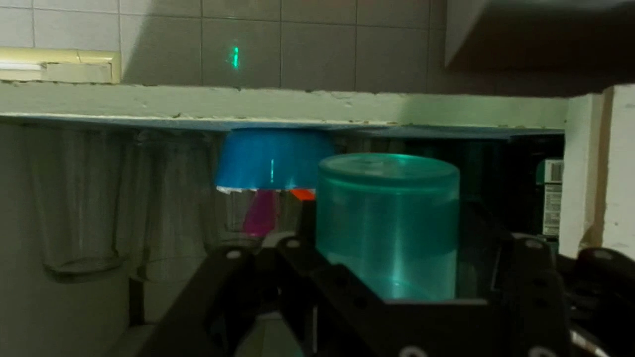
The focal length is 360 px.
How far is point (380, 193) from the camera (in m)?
0.133
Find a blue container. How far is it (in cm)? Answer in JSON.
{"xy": [387, 195], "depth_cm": 13.3}
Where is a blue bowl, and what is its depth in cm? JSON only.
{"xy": [272, 157], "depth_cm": 28.4}
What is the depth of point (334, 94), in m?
0.236
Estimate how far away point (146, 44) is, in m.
0.495
